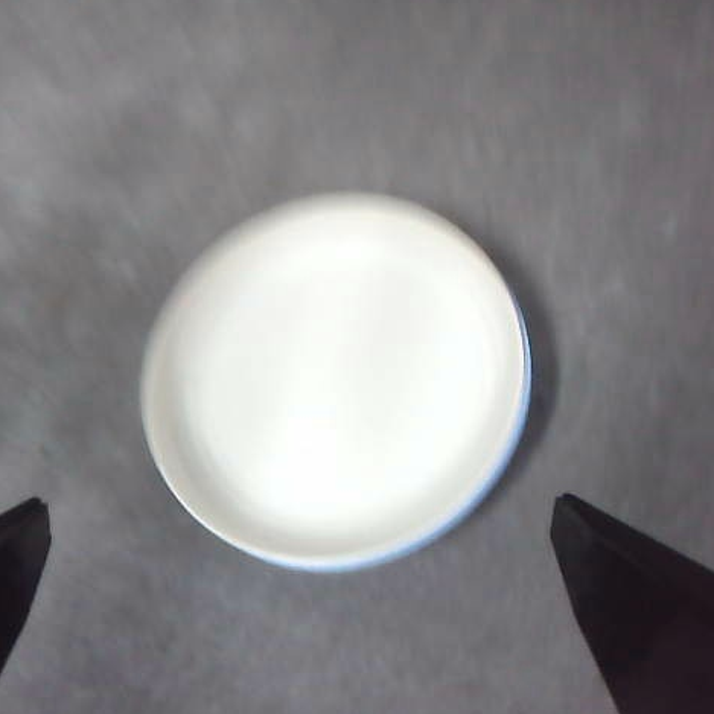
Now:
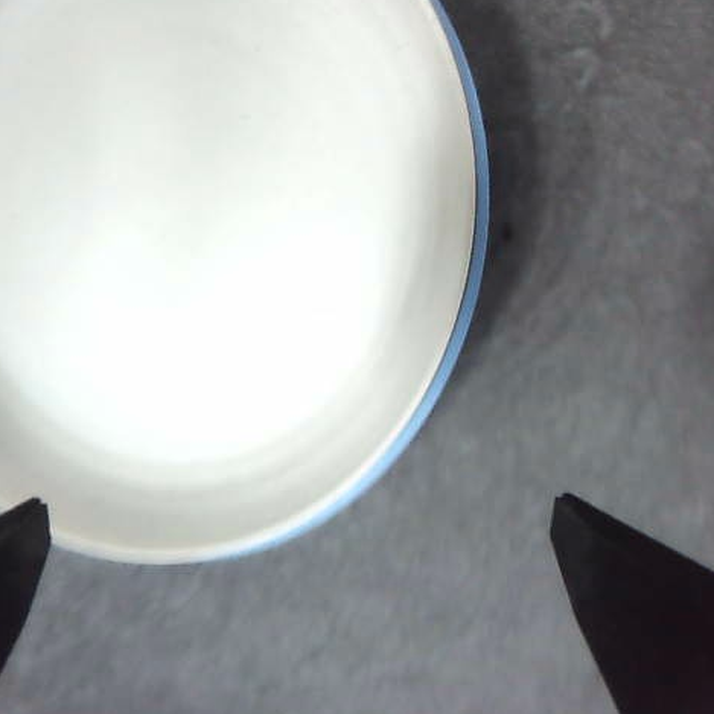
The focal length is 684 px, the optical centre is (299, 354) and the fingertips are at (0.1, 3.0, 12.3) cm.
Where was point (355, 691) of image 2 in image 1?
[430, 697]
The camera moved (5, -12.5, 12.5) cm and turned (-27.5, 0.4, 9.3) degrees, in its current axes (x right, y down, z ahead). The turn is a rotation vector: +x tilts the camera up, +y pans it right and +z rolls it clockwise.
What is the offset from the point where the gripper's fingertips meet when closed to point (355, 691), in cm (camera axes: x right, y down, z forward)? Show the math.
Match in image 1: (430, 697)
Lens distortion: small
With the camera's turn undone = (430, 697) rotated by (27.5, -0.4, -9.3) degrees = (435, 323)
Parallax in y = 323 - 691 = -368 px
Pixels from centre = 323 - 354 = -31 px
Depth = (focal length × move down - pixels from centre × move ahead) / parallax = (684 × (-12.5) - (-31) × 12.5) / (-368) = (-8550 - (-387.5)) / (-368) = -8162.5 / (-368) = 22.2 cm
Right of the camera = (x - centre x) × depth / focal length = (355 - 299) × 22.2 / 684 = 1.8 cm
Down from the camera = (y - centre y) × depth / focal length = (691 - 354) × 22.2 / 684 = 10.9 cm
Offset = (right, down, depth) - fingertips = (1.8, 10.9, 22.2) - (0.1, 3.0, 12.3) = (1.7, 7.9, 9.9) cm
Between the fingers? no
